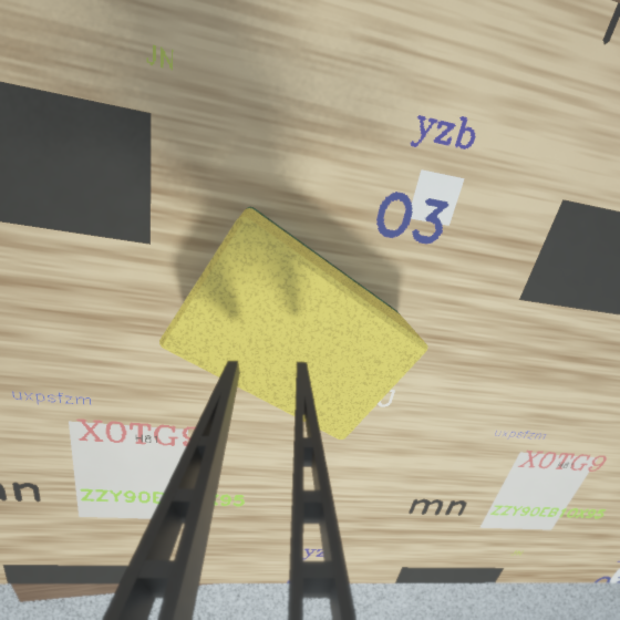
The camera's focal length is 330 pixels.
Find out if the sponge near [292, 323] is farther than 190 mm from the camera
No

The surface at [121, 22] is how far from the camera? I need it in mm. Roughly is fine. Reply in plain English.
The depth is 115 mm.

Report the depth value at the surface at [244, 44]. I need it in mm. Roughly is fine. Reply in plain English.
Somewhere near 121 mm.

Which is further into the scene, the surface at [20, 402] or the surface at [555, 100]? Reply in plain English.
My answer is the surface at [20, 402].

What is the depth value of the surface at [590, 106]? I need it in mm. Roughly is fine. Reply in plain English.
Looks like 141 mm.

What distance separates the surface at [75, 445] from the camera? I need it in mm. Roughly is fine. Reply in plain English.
Estimated at 181 mm.

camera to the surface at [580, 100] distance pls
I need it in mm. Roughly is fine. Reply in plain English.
Estimated at 139 mm.

